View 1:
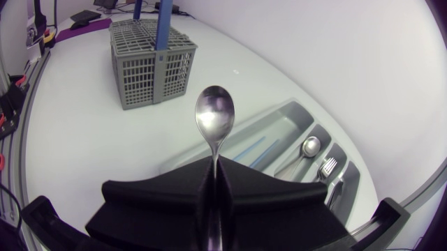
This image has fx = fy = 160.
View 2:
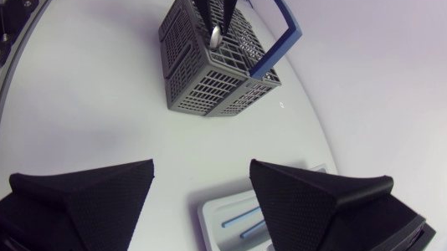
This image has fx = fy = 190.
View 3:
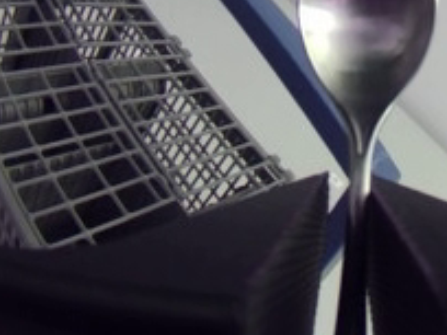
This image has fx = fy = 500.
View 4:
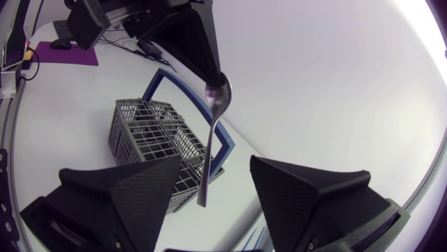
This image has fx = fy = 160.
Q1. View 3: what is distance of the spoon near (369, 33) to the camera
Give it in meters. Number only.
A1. 0.095

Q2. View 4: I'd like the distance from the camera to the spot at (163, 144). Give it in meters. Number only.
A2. 0.265

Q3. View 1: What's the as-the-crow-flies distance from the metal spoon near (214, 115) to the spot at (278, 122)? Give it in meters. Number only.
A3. 0.310

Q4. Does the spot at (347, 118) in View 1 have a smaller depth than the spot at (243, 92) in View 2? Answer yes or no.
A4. No

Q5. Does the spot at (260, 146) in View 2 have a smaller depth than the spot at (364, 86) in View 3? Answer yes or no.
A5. No

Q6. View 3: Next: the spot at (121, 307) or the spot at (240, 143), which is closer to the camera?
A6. spot at (121, 307)

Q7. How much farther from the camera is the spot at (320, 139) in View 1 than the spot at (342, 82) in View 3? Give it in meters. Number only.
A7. 0.230

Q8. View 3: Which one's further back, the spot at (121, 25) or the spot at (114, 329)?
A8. spot at (121, 25)

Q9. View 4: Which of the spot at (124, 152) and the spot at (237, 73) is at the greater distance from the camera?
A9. spot at (237, 73)

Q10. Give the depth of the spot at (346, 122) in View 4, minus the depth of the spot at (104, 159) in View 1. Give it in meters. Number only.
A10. 0.345

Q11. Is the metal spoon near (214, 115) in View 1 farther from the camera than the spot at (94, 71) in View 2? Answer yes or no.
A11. No

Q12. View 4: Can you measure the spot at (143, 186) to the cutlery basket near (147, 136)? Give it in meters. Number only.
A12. 0.216

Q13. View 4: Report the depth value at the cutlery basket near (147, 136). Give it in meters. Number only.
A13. 0.261

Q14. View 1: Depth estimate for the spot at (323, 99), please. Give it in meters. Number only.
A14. 0.545

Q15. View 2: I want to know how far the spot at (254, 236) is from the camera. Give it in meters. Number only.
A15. 0.267

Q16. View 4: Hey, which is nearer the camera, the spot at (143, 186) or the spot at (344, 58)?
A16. spot at (143, 186)

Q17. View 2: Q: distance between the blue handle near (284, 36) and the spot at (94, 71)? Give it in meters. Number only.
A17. 0.269

